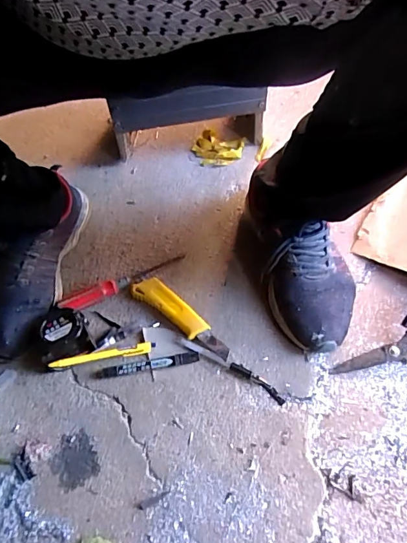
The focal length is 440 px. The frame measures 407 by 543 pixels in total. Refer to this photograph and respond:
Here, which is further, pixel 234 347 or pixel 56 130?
pixel 56 130

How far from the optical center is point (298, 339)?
557 mm

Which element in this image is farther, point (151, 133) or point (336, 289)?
point (151, 133)

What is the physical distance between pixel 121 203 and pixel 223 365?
324 millimetres

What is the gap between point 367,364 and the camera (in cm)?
55.7

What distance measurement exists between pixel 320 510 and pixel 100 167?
0.612m

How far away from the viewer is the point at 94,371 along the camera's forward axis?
1.888 feet

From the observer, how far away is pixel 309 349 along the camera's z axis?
54.8 centimetres

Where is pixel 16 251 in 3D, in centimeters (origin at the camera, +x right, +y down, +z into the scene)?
(-24.7, -2.7, 57.4)

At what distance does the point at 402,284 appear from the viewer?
1.994ft

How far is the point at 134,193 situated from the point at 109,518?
1.551 feet

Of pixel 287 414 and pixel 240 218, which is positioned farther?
pixel 240 218

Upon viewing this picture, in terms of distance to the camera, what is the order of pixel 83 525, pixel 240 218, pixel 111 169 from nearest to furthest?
pixel 83 525
pixel 240 218
pixel 111 169

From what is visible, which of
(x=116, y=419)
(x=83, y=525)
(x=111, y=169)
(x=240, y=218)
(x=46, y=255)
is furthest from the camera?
(x=111, y=169)

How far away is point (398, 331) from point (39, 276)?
48.5 centimetres

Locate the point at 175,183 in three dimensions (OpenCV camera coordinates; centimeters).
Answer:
(-4.7, -14.7, 73.6)

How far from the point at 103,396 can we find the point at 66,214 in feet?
0.841

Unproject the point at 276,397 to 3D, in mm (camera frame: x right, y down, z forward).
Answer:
(90, 156, 540)

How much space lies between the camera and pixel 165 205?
28.08 inches

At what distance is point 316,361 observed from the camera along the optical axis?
56.1cm

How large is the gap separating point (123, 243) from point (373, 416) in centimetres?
42.3

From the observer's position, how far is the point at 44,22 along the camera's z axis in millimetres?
350

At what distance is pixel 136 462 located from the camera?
20.24 inches
